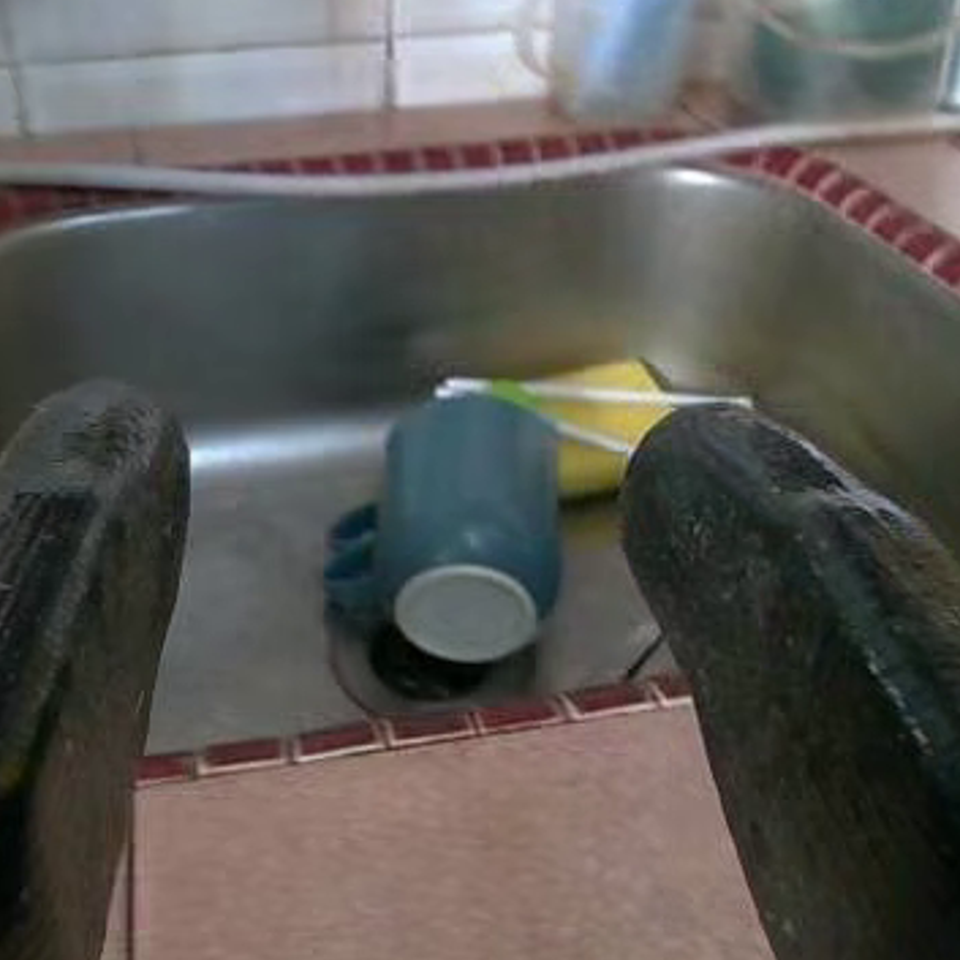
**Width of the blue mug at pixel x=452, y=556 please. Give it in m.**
0.078 metres

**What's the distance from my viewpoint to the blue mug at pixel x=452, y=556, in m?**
0.429 metres

